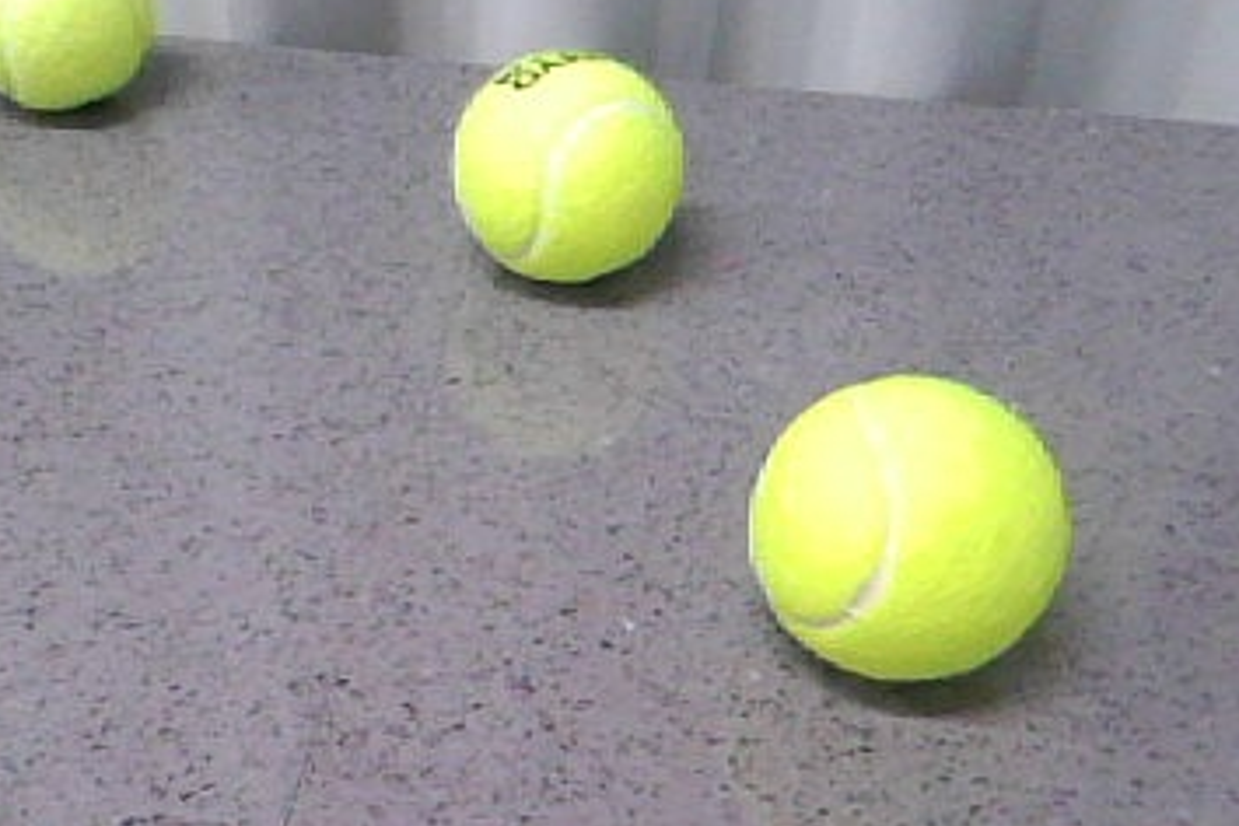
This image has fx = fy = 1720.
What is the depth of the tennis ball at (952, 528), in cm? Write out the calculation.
Actual size ≈ 6.6 cm
Edge pixels: (750, 528), (1069, 528)
Size in pixels = 1069 - 750 = 319 px
Depth = focal length * actual size / size in pixels = 1720 * 6.6 / 319 = 35.6 cm
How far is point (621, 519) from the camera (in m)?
0.434
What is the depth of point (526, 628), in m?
0.401
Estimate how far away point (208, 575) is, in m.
0.413
